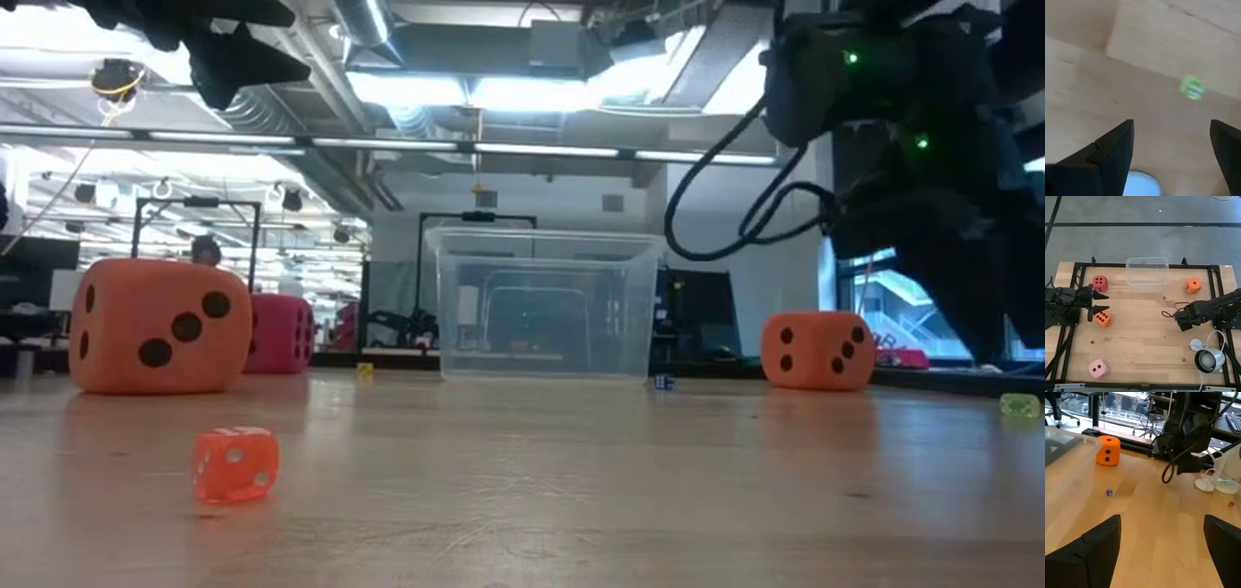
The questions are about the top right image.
Question: Relative to my gripper, is the tiny green die seen at (1192, 87) on the left or the right?
Answer: right

Question: Which vertical adjustment, up or down in the camera picture, aims the jaws straight at the tiny green die seen at (1192, 87)?
Answer: up

Question: From the tips of the fingers, how far forward along the approach axis is the tiny green die seen at (1192, 87)?
Answer: 4.7 cm

